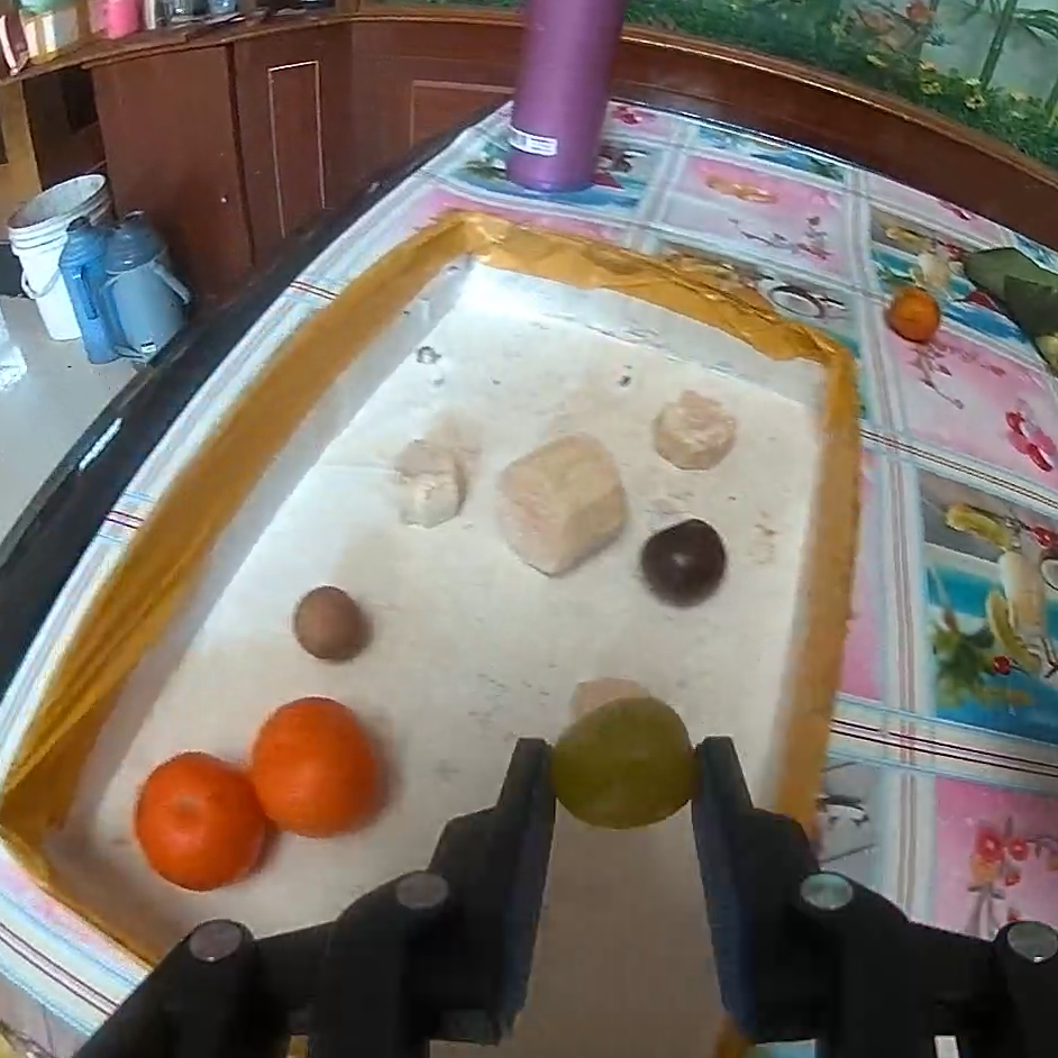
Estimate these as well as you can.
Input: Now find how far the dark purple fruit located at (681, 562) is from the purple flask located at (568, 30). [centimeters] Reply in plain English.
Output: A straight line from the purple flask to the dark purple fruit located at (681, 562) would be 33.7 centimetres long.
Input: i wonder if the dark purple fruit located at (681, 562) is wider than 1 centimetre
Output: Yes.
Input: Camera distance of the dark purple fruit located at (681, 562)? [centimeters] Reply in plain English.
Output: Seen from the camera, the dark purple fruit located at (681, 562) lies at a depth of 21.3 centimetres.
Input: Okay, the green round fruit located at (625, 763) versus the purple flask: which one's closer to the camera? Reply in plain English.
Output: Between the green round fruit located at (625, 763) and the purple flask, the one that comes first in depth is the green round fruit.
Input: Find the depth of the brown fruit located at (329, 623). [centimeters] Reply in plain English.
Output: The camera sees the brown fruit located at (329, 623) at a depth of 17.9 centimetres.
